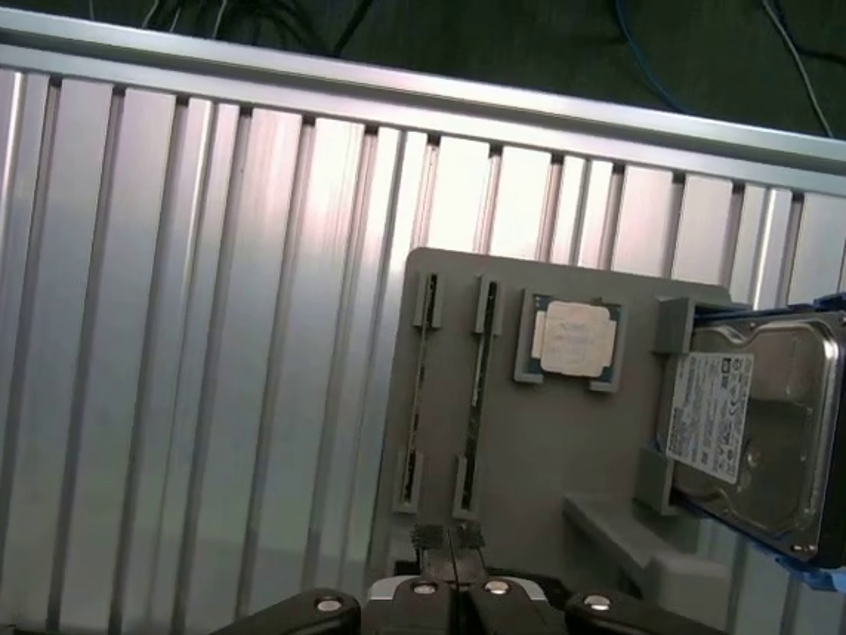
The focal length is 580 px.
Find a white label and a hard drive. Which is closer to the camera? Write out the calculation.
White label: pixel (713, 381), depth: about 30.2 cm
Hard drive: pixel (766, 425), depth: about 25.5 cm
Compare the depths: 25.5 < 30.2
Closer to the camera: hard drive
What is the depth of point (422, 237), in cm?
37.0
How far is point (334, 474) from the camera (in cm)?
37.1
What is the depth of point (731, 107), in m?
1.23
